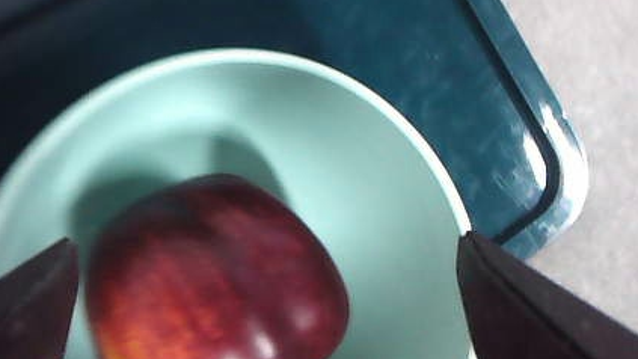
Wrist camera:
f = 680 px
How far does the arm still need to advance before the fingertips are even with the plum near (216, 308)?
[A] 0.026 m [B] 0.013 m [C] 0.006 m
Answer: A
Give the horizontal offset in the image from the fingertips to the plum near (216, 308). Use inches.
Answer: 0.5 in to the left
